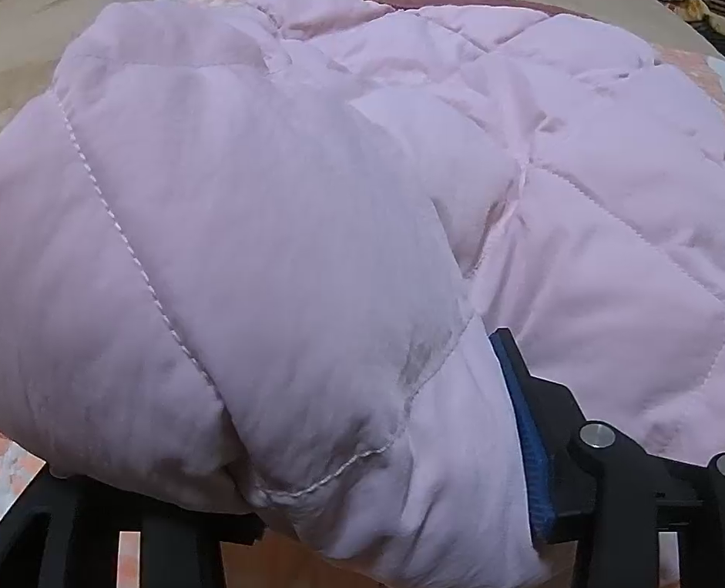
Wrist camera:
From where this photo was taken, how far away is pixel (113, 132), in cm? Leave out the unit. 6.0
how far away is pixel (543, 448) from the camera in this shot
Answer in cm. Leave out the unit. 7.7
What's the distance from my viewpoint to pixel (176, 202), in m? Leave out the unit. 0.060
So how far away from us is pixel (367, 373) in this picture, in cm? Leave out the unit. 7.1
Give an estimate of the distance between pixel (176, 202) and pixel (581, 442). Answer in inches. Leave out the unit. 3.0
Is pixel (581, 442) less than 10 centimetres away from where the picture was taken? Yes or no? yes
